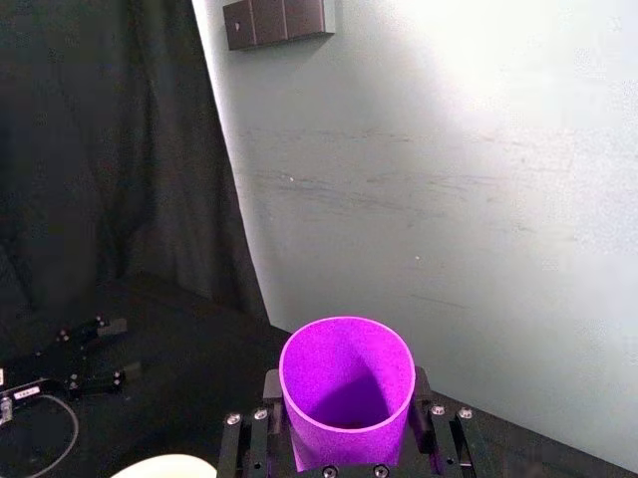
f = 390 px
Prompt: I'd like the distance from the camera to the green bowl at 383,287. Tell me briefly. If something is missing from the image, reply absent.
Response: absent

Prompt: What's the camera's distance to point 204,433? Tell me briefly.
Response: Close to 19.1 in.

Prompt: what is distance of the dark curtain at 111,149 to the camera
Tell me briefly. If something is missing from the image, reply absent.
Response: The camera is 33.4 in from the dark curtain at 111,149.

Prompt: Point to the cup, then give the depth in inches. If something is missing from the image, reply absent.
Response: 329,438, 5.1 in

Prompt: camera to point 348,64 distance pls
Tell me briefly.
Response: Approximately 29.2 in.

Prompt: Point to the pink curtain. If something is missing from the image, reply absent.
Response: absent

